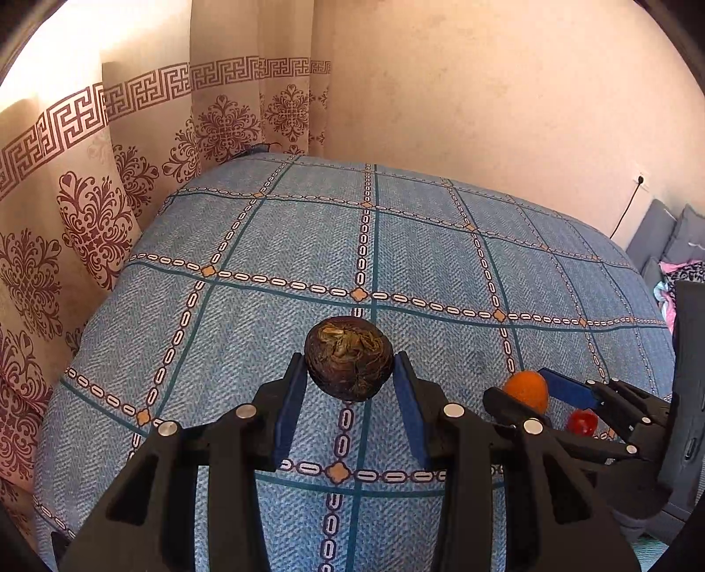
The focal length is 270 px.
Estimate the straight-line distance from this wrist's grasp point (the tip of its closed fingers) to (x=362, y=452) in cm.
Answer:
5.8

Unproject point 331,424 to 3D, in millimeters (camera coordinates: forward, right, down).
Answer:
(143, -11, 77)

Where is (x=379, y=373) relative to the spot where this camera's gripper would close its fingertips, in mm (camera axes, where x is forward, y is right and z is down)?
(-19, 13, 1)

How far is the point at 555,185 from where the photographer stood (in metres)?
0.859

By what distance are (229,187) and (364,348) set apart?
291mm

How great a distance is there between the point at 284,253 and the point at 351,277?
0.206ft

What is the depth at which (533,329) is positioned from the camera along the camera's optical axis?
0.684ft

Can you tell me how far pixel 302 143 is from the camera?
0.604 meters

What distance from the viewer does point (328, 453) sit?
13.2 cm

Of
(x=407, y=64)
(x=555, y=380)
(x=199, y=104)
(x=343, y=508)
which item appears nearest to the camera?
(x=343, y=508)

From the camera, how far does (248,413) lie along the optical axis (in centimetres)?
7.7

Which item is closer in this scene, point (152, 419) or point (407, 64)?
point (152, 419)

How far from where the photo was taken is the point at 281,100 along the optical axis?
0.504 metres

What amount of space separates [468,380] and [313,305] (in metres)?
0.127

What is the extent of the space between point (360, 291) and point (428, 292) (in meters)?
0.058

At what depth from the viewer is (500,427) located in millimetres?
70

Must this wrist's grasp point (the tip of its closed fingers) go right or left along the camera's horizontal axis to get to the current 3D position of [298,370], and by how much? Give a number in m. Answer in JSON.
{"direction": "left", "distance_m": 0.021}

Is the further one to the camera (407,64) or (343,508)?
(407,64)

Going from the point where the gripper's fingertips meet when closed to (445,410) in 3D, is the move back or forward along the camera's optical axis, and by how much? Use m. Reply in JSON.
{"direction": "back", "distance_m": 0.054}

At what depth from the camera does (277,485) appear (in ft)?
0.380

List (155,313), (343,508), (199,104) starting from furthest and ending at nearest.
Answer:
1. (199,104)
2. (155,313)
3. (343,508)

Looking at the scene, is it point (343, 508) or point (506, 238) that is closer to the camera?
point (343, 508)

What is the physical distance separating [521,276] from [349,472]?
254 millimetres

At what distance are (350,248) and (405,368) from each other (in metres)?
0.157

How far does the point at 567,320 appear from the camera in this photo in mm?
219

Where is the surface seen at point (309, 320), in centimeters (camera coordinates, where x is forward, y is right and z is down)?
(19.2, -2.9, 2.2)

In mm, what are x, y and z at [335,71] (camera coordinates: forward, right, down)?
(730, -51, -780)
